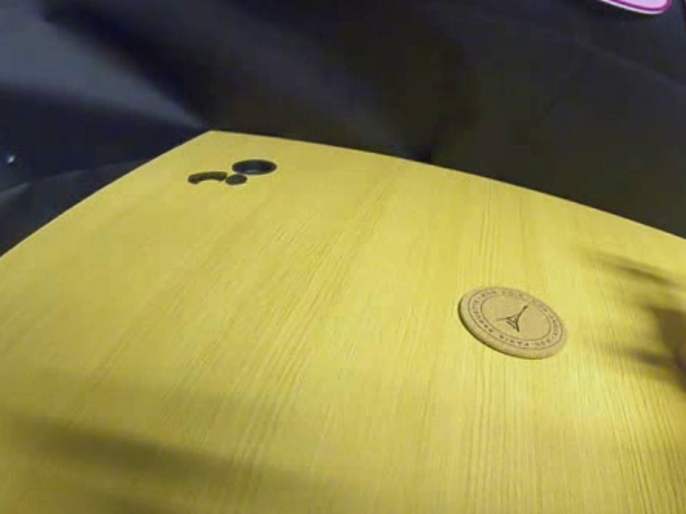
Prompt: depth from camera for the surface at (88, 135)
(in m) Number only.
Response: 0.648

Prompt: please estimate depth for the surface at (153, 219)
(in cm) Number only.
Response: 48.1

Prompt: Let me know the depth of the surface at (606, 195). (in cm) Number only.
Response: 62.4

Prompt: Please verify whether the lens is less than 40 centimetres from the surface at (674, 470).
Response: Yes

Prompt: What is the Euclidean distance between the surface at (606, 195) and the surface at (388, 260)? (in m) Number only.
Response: 0.380

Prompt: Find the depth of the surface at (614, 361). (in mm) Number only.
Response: 357

